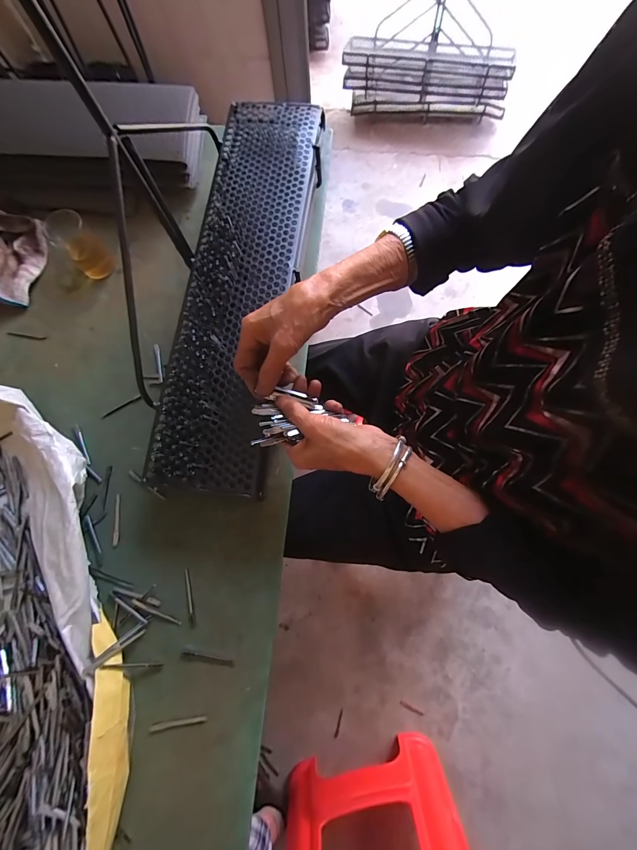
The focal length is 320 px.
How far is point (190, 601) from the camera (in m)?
0.409
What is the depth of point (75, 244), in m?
0.479
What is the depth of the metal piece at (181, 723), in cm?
38.1
